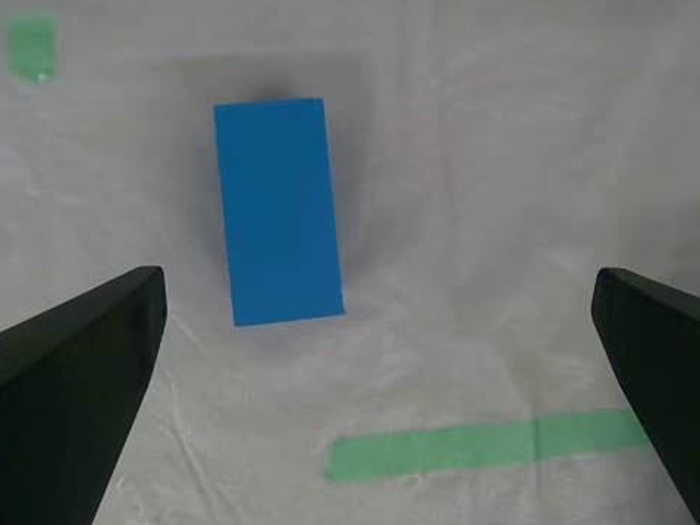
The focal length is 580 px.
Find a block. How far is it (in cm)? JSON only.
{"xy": [285, 272], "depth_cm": 20.4}
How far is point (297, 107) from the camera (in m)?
0.20
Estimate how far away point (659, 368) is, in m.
0.09
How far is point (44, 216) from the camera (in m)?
0.23
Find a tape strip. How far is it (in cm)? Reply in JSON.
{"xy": [600, 430], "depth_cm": 25.7}
